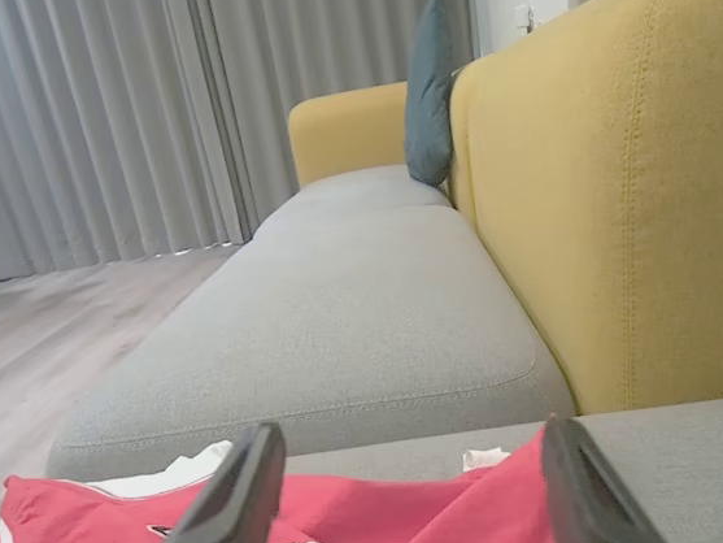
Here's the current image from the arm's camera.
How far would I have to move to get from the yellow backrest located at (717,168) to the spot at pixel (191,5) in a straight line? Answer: The distance is about 3.58 m.
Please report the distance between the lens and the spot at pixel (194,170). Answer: That's 3.82 m.
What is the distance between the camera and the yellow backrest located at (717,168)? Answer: Its depth is about 0.49 m.
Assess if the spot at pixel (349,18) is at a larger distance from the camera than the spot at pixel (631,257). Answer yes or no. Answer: Yes.
